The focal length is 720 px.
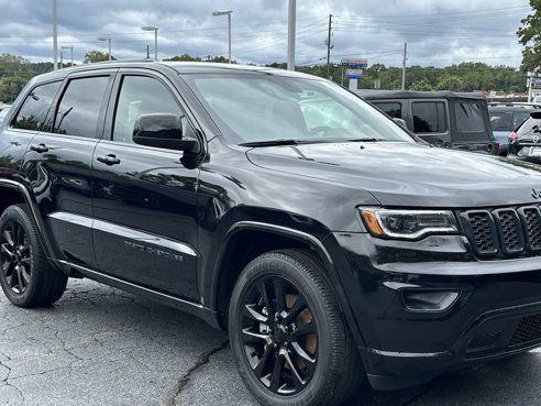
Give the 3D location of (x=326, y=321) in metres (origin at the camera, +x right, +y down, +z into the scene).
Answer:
(0.25, 0.54, 3.22)

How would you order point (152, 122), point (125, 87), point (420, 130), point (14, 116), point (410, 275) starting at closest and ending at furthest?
point (410, 275) → point (152, 122) → point (125, 87) → point (14, 116) → point (420, 130)

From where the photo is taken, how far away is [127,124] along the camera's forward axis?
4.68 metres

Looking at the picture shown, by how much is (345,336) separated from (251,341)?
642 mm

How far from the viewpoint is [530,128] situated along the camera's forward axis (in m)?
12.4

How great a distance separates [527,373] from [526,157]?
29.0ft

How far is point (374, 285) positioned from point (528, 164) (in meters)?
1.54

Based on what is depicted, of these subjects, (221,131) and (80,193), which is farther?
(80,193)

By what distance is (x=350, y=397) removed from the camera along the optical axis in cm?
340

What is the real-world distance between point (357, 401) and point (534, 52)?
139 feet

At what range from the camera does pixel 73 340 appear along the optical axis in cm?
484

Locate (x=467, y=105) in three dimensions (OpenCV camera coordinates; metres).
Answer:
(3.28, -1.63, 11.89)

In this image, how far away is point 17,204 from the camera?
18.6 feet

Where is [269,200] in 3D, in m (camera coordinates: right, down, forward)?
(0.00, -0.01, 3.48)

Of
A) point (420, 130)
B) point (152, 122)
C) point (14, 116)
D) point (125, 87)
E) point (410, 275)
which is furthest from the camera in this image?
point (420, 130)

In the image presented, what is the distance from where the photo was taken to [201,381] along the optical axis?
404 centimetres

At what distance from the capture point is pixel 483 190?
3195 millimetres

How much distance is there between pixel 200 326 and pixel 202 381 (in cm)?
110

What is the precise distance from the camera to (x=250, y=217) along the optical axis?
3561mm

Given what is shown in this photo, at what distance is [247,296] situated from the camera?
364 cm

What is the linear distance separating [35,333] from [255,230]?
88.7 inches

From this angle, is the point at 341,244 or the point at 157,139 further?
the point at 157,139

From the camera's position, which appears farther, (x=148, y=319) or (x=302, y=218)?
(x=148, y=319)
